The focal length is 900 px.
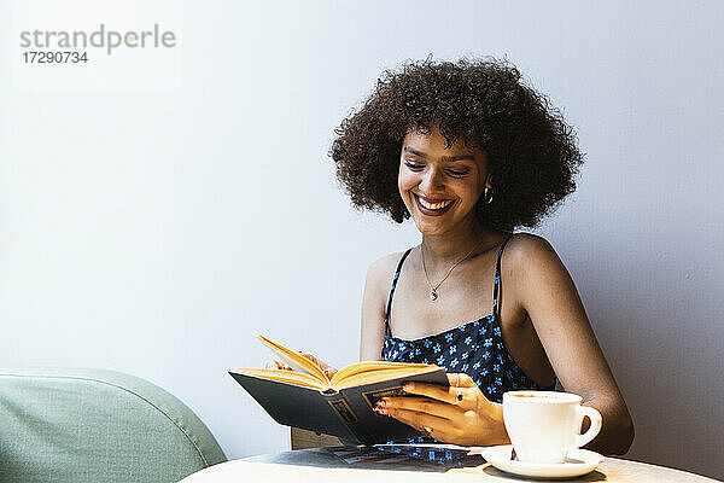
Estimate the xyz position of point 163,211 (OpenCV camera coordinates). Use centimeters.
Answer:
(-43, -6, 197)

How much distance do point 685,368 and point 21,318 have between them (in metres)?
1.41

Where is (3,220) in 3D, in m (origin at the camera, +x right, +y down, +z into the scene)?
(-0.81, -0.05, 2.03)

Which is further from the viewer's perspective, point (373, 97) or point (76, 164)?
point (76, 164)

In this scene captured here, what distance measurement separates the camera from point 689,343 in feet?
5.53

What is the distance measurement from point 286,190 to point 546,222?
54 centimetres

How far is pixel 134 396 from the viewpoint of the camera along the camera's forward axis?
1.79 m

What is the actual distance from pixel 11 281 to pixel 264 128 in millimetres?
673

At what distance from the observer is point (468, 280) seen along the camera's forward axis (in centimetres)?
158

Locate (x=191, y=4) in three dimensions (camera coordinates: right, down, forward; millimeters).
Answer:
(-370, -513, 1956)

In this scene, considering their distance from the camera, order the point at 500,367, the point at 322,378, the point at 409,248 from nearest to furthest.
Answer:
1. the point at 322,378
2. the point at 500,367
3. the point at 409,248

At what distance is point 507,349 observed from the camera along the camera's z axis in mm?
1508

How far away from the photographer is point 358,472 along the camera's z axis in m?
1.09

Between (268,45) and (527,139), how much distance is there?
2.13 feet

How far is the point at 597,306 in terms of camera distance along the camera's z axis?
69.0 inches

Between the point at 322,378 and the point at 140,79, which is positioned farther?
the point at 140,79

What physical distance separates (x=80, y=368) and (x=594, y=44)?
48.4 inches

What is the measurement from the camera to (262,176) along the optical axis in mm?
1924

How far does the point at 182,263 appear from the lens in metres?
1.96

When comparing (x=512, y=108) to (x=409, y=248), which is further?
(x=409, y=248)

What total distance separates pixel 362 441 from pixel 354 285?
680 mm

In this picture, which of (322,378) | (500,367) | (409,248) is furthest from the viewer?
(409,248)

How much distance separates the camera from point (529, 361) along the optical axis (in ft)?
5.04
